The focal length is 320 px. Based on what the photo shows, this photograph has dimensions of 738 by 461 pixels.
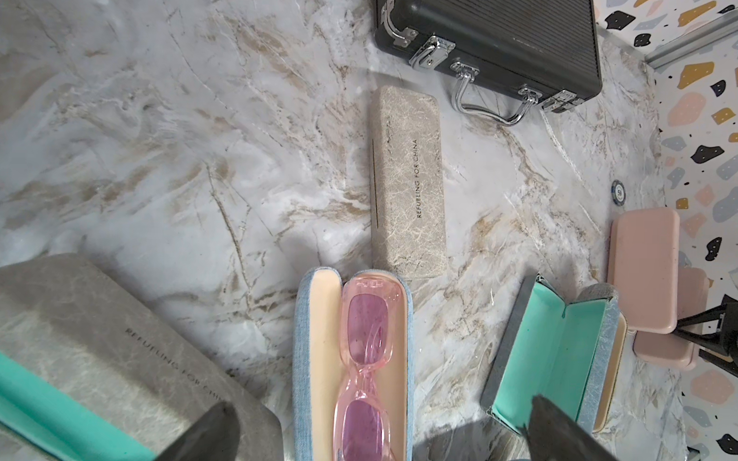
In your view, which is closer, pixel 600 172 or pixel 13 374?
pixel 13 374

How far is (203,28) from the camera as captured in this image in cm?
24.5

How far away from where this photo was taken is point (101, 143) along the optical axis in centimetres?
21.2

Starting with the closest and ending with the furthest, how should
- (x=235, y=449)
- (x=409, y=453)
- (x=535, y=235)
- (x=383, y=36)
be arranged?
(x=235, y=449) < (x=409, y=453) < (x=383, y=36) < (x=535, y=235)

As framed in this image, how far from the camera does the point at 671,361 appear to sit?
432mm

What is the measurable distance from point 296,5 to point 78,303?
25.9 centimetres

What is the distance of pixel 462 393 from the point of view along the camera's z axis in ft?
1.053

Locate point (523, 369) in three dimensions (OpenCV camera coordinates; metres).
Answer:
(0.172, 0.145, 0.343)

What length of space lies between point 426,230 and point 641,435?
51.8 cm

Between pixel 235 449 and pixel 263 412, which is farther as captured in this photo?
pixel 263 412

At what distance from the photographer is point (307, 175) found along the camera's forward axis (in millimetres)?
271

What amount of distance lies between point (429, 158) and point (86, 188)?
249 mm

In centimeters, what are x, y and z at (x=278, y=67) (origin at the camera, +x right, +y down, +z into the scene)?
(-7.4, -12.6, 26.8)

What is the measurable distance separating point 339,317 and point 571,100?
37.8cm

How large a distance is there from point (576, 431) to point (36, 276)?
211 mm

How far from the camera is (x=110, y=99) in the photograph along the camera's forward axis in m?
0.216

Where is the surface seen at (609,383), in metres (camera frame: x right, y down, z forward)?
(0.300, 0.178, 0.379)

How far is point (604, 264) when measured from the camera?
1.521 feet

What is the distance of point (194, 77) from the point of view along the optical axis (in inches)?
9.43

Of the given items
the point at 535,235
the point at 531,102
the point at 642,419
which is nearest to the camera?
the point at 531,102

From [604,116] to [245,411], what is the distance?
616 millimetres

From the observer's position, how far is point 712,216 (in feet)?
1.839
